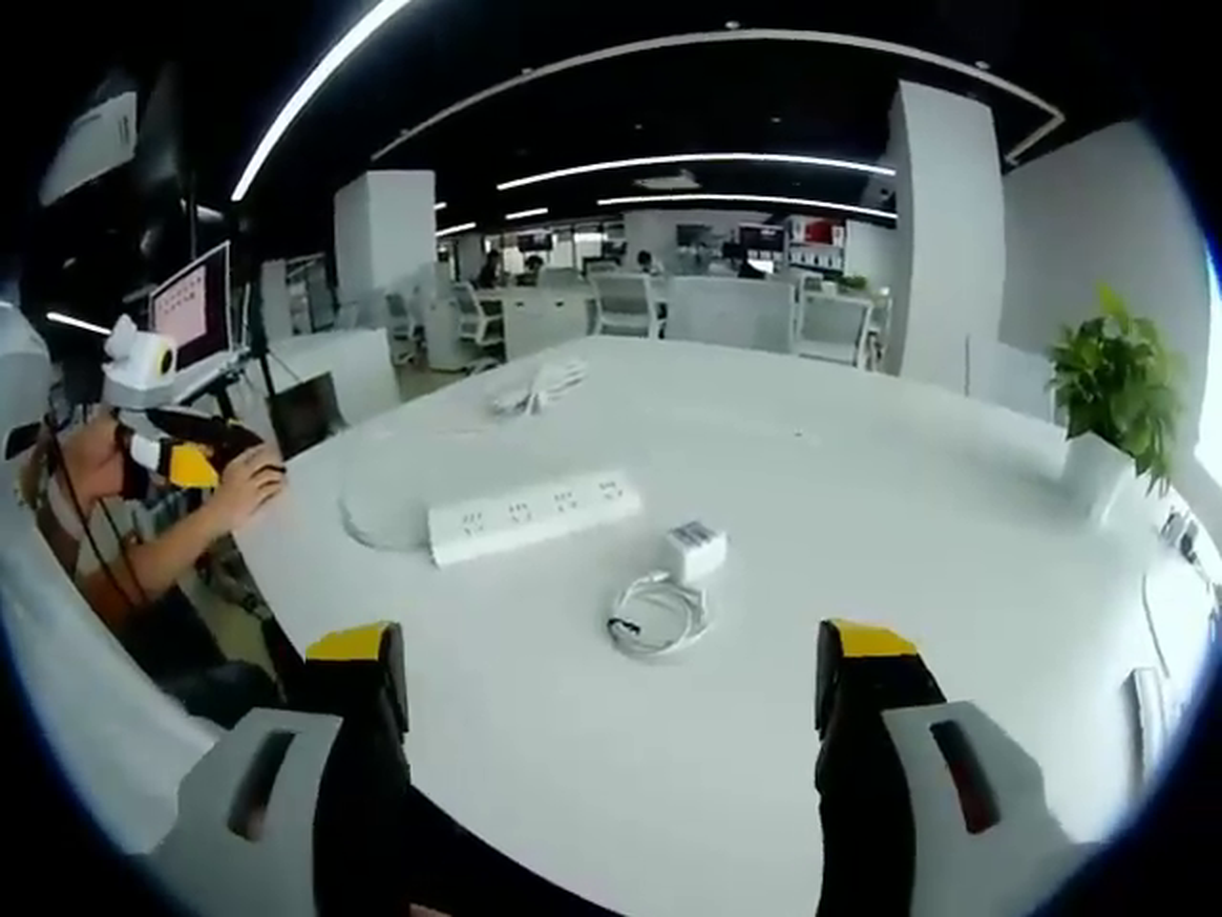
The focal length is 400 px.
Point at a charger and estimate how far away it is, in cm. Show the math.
Location: (695, 551)
Opposite edges: (664, 565), (725, 534)
Size in the image = sqrt((725 - 664)^2 + (565 - 534)^2) = 68 px
Actual size ≈ 5.5 cm
Distance = focal length * actual size / size in the image = 400 * 5.5 / 68 = 32.4 cm
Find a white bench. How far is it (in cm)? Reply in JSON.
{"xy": [917, 554], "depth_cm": 30.6}
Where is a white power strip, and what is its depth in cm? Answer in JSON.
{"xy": [533, 518], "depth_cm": 35.8}
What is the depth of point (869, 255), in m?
3.96
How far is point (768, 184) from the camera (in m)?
4.12
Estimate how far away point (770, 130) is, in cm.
308.2
